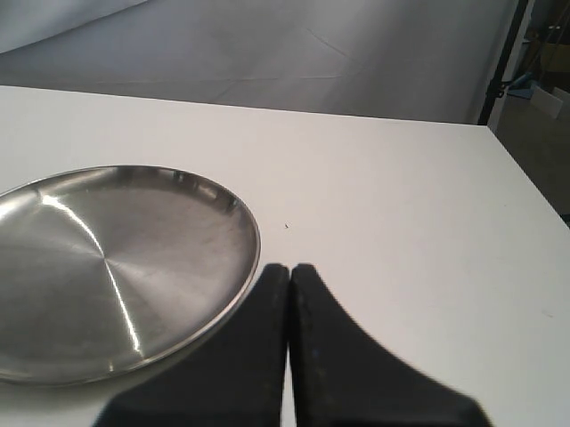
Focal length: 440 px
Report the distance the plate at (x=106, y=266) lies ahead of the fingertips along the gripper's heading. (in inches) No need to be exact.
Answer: 8 inches
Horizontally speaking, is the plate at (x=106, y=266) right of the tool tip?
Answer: no
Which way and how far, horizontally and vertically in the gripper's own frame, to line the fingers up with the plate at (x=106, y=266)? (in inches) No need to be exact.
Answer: left 6 inches; down 4 inches
